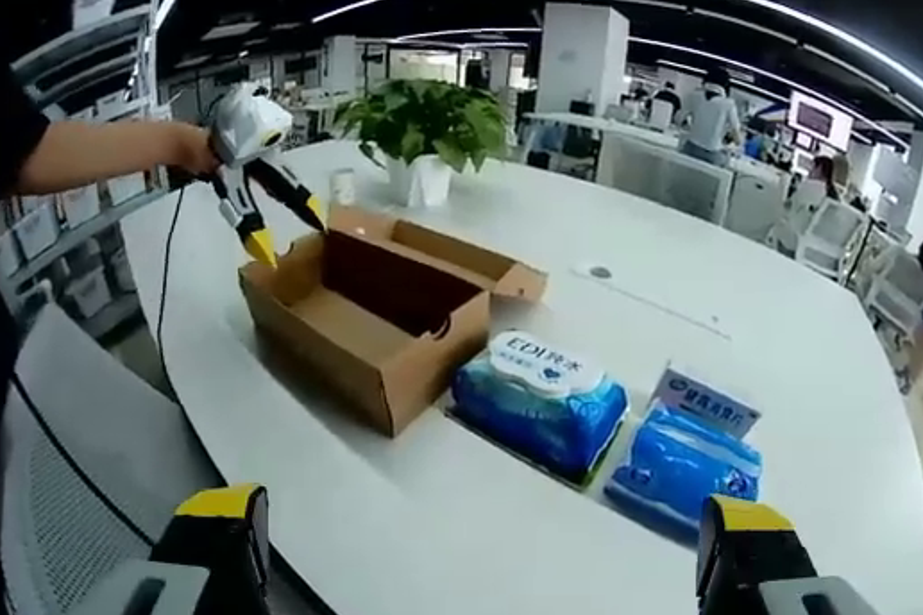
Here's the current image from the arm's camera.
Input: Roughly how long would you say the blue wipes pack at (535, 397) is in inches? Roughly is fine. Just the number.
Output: 6
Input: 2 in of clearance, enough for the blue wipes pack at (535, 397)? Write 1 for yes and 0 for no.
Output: 0
